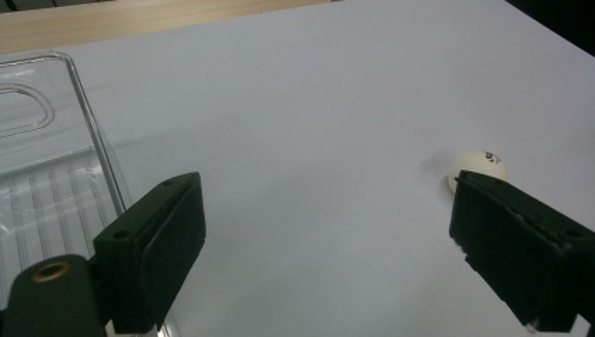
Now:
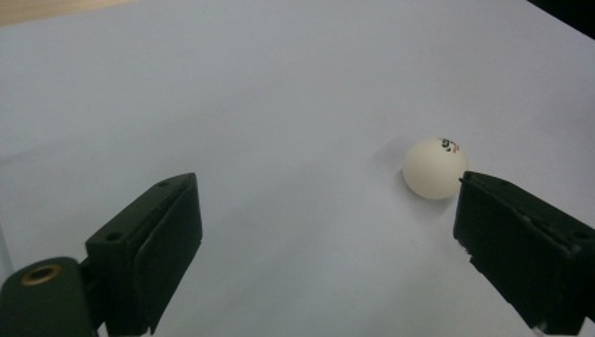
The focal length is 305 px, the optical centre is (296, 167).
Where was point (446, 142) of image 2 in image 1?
[490, 154]
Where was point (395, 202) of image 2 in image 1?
[440, 204]
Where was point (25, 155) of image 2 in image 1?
[142, 142]
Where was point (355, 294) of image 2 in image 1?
[409, 276]
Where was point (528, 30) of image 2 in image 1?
[560, 61]
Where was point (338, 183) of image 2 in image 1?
[392, 184]
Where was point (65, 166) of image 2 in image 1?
[172, 153]
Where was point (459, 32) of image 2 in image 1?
[495, 61]
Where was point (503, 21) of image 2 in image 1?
[536, 53]
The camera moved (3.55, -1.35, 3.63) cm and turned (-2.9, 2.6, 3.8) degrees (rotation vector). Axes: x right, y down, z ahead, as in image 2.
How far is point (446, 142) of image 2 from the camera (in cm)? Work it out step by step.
Same point in image 1: (490, 154)
Lens distortion: small
Corrected for the turn = (490, 154) rotated by (2.9, -2.6, -3.8) degrees = (470, 127)
Parallax in x = 470 - 446 = 24 px
Pixels from centre = 470 - 296 = 174 px
Depth = (focal length * move right - pixels from centre * move ahead) / parallax = (305 * 3.55 - 174 * 3.63) / 24 = (1082.75 - 631.62) / 24 = 451.13 / 24 = 18.8 cm
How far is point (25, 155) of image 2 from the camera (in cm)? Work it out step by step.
Same point in image 1: (142, 142)
Lens distortion: small
Corrected for the turn = (142, 142) rotated by (2.9, -2.6, -3.8) degrees = (122, 137)
Parallax in x = 122 - 25 = 97 px
Pixels from centre = 122 - 296 = -174 px
Depth = (focal length * move right - pixels from centre * move ahead) / parallax = (305 * 3.55 - (-174) * 3.63) / 97 = (1082.75 - (-631.62)) / 97 = 1714.37 / 97 = 17.7 cm
